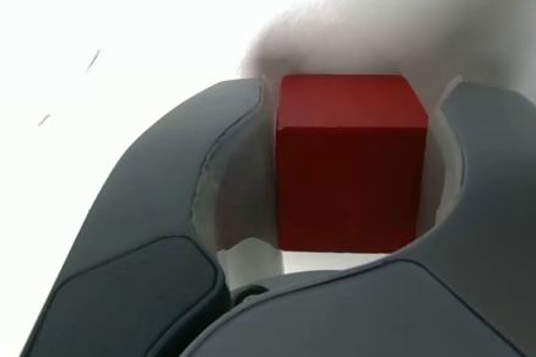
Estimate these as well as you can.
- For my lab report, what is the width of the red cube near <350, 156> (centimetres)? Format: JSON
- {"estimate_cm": 3.5}
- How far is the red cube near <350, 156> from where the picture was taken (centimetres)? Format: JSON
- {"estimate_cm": 11.6}
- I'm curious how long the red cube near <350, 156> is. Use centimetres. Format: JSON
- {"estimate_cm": 5.2}
